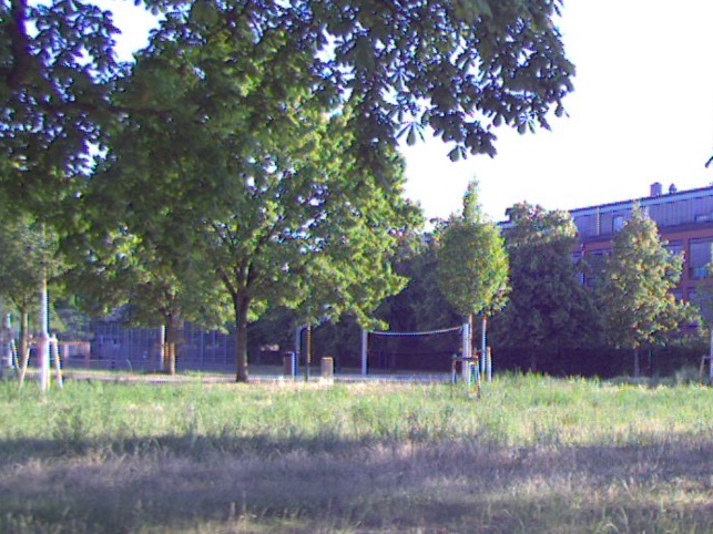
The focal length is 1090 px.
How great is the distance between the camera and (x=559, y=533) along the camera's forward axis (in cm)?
699

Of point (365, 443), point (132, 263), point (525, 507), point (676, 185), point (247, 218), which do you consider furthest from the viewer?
point (676, 185)

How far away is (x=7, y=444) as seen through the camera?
1129 centimetres

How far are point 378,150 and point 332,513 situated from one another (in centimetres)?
412

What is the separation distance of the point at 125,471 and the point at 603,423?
24.7 feet

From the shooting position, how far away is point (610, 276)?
2095 inches

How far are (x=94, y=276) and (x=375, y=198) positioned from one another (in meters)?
16.6

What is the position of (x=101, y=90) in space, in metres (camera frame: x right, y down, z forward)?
(-2.17, -1.45, 9.99)

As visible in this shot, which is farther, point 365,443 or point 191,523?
point 365,443

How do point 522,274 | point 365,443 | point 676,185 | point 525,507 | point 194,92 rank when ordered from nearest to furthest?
point 525,507
point 194,92
point 365,443
point 522,274
point 676,185

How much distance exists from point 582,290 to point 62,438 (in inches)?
2059

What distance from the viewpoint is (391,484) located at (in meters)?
7.97

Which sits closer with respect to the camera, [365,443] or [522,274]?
[365,443]

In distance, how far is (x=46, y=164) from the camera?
10.8 metres

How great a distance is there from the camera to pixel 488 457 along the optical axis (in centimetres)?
1104

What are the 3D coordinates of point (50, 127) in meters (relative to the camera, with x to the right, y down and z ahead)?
(-2.43, -1.06, 9.35)

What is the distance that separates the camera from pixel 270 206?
32092mm

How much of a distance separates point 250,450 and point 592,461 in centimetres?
347

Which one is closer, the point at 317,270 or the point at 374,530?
the point at 374,530

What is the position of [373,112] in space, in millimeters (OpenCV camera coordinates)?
(177, -1295, 9788)

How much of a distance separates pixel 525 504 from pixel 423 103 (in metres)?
4.22

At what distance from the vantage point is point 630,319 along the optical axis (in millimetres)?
52524

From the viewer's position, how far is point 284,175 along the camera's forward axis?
31.6 metres
